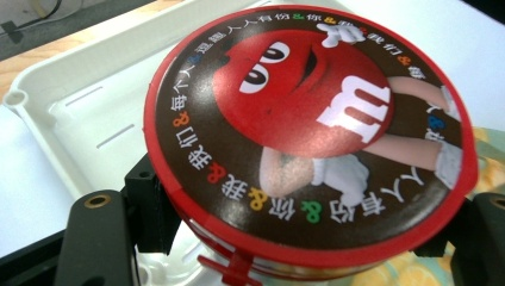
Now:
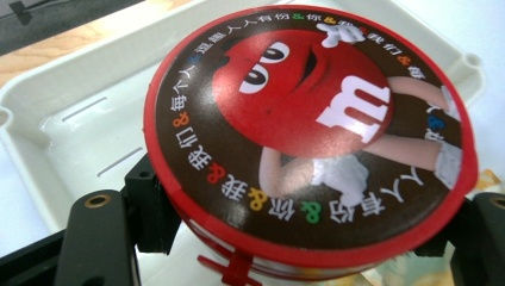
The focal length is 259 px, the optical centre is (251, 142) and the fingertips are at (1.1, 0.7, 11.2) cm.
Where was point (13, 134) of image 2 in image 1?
[29, 111]
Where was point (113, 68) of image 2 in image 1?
[108, 62]
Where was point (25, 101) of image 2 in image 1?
[35, 88]
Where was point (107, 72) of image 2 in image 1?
[103, 65]
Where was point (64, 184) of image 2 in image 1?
[70, 154]
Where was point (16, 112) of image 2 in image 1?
[29, 94]
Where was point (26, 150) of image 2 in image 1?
[40, 126]
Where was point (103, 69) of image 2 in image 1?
[99, 63]
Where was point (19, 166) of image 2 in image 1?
[38, 136]
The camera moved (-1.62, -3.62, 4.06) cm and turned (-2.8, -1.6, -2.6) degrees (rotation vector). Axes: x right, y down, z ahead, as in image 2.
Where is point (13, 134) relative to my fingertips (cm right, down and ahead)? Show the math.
In image 1: (29, 111)
Lens distortion: small
Without the rotation = (29, 111) rotated by (2.8, 1.6, 2.6) degrees = (41, 89)
Shift in y = 89 − 134 = -45 px
Pixels from centre = 89 − 142 = -53 px
Depth = (focal length × move down − pixels from centre × move ahead) ÷ shift = (259 × (-3.62) − (-53) × 4.06) ÷ (-45) = (-937.58 − (-215.18)) ÷ (-45) = -722.4 ÷ (-45) = 16.1 cm
Right of the camera = (x − centre x) × depth ÷ focal length = (13 − 251) × 16.1 ÷ 259 = -14.8 cm
Down from the camera = (y − centre y) × depth ÷ focal length = (134 − 142) × 16.1 ÷ 259 = -0.5 cm
From the fingertips = (right, down, depth) − fingertips = (-14.8, -0.5, 16.1) − (1.1, 0.7, 11.2) = (-15.9, -1.2, 4.9) cm
If I closed now, would that point be between the fingertips? no
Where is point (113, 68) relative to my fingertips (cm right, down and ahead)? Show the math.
In image 1: (108, 62)
Lens distortion: small
Without the rotation = (108, 62) rotated by (2.8, 1.6, 2.6) degrees = (119, 43)
Shift in y = 43 − 68 = -25 px
Pixels from centre = 43 − 142 = -99 px
Depth = (focal length × move down − pixels from centre × move ahead) ÷ shift = (259 × (-3.62) − (-99) × 4.06) ÷ (-25) = (-937.58 − (-401.94)) ÷ (-25) = -535.64 ÷ (-25) = 21.4 cm
Right of the camera = (x − centre x) × depth ÷ focal length = (113 − 251) × 21.4 ÷ 259 = -11.4 cm
Down from the camera = (y − centre y) × depth ÷ focal length = (68 − 142) × 21.4 ÷ 259 = -6.1 cm
From the fingertips = (right, down, depth) − fingertips = (-11.4, -6.1, 21.4) − (1.1, 0.7, 11.2) = (-12.5, -6.8, 10.2) cm
If I closed now, would that point be between the fingertips? no
